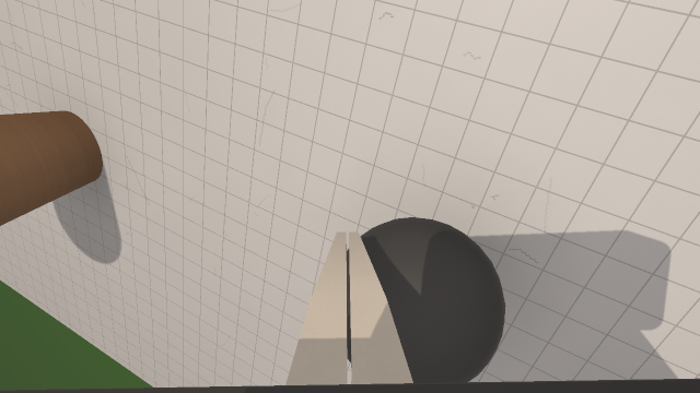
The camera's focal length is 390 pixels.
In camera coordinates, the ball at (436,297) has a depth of 12.3 centimetres.
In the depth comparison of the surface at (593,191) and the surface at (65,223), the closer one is the surface at (593,191).
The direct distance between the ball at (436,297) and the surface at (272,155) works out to 11.5 centimetres.
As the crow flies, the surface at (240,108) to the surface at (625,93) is 16.2 centimetres.
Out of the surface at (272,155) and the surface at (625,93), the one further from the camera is the surface at (272,155).
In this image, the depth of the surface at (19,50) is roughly 26.1 centimetres.
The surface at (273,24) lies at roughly 17.4 centimetres from the camera.
